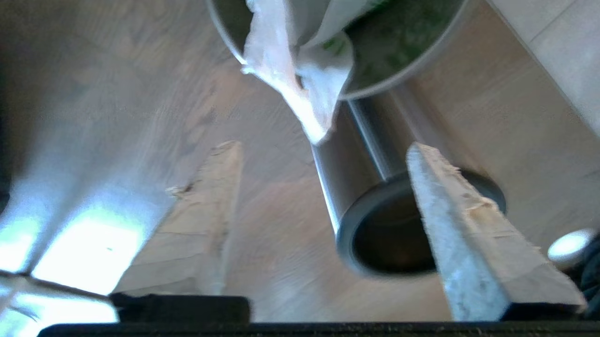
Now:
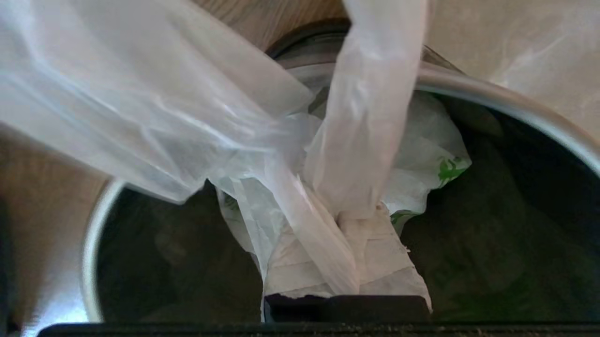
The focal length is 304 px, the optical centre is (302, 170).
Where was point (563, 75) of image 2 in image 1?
out of view
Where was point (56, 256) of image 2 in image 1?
[41, 96]
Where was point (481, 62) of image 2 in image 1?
out of view
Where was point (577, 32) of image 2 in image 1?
out of view
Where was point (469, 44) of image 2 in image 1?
out of view
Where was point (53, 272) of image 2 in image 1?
[38, 115]
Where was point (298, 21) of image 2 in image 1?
out of view
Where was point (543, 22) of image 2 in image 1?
out of view
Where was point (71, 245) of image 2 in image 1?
[57, 84]
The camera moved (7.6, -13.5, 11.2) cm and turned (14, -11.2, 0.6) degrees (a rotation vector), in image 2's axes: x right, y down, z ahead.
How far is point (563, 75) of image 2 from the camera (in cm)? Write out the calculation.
In image 1: out of view, so can't triangulate
Depth ≈ 35.4 cm
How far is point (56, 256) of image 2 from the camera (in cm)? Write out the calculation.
In image 1: (41, 96)
Lens distortion: small
Without the rotation = (41, 96) rotated by (-14, 11.2, -0.6) degrees = (135, 178)
Disparity in x = 135 - 56 = 79 px
Pixels from centre = 135 - 302 = -167 px
Depth = (focal length × move right - pixels from centre × move ahead) / disparity = (304 × 7.6 - (-167) × 11.2) / 79 = (2310.4 - (-1870.4)) / 79 = 4180.8 / 79 = 52.9 cm
